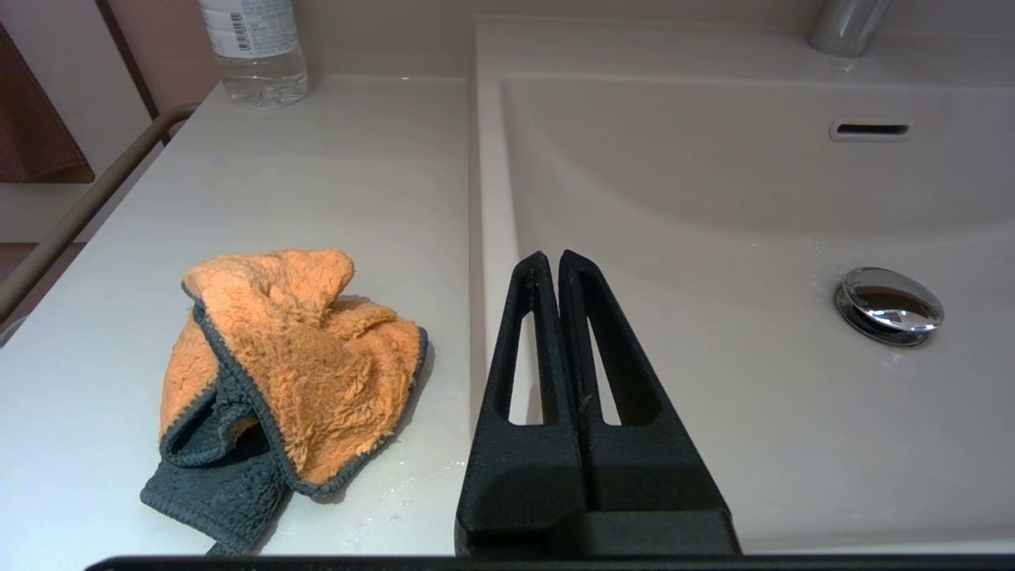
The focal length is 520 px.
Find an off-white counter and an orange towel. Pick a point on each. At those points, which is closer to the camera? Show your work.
Off-white counter: pixel (333, 182), depth ≈ 35.8 cm
Orange towel: pixel (293, 365), depth ≈ 17.4 cm
Depths: 17.4 < 35.8
Answer: orange towel
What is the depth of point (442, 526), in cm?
18.9
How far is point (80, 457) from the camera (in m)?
0.200
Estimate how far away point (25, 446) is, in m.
0.201
